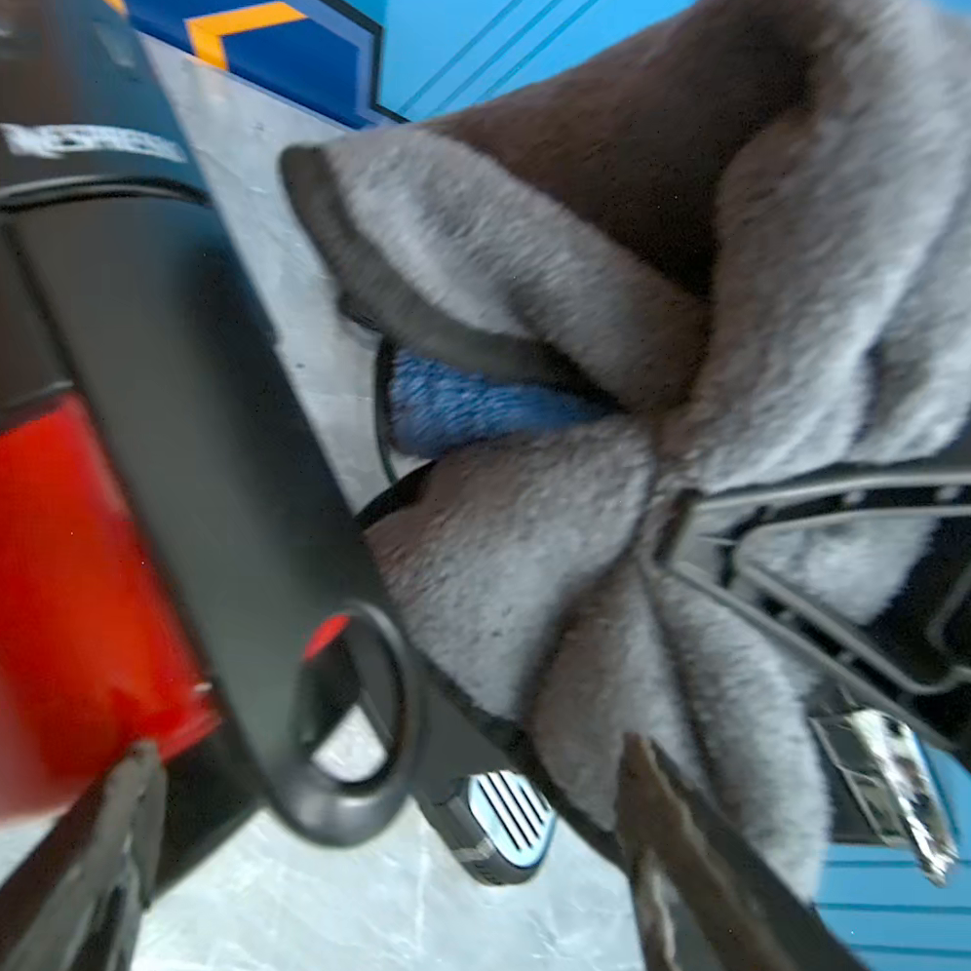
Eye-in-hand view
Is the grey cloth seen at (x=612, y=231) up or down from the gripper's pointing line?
Up

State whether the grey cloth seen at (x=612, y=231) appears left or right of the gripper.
Right

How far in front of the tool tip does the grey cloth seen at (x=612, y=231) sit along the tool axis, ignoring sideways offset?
Around 6.4cm

